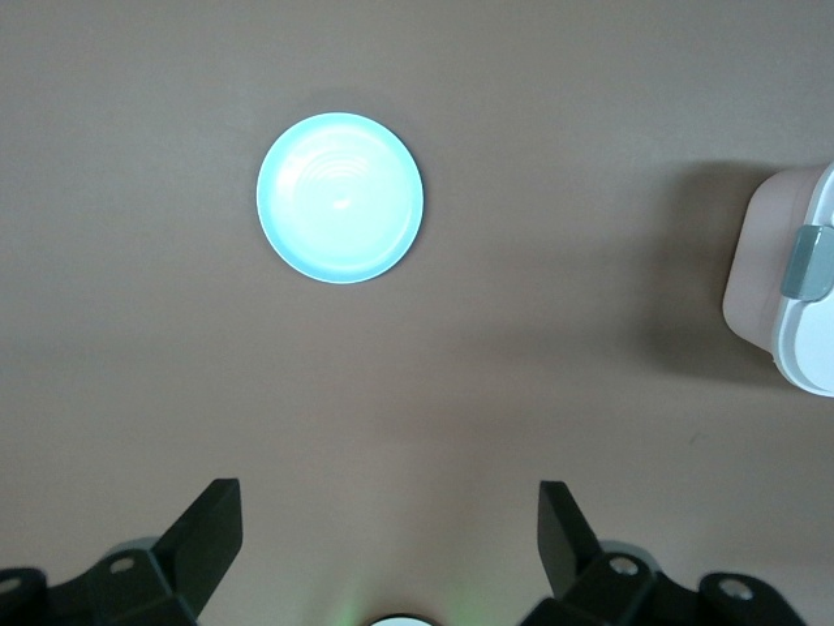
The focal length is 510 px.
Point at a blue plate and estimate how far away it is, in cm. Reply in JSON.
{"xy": [340, 188], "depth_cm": 57.4}
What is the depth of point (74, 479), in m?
0.664
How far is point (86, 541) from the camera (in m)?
0.684
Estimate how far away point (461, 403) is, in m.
0.633
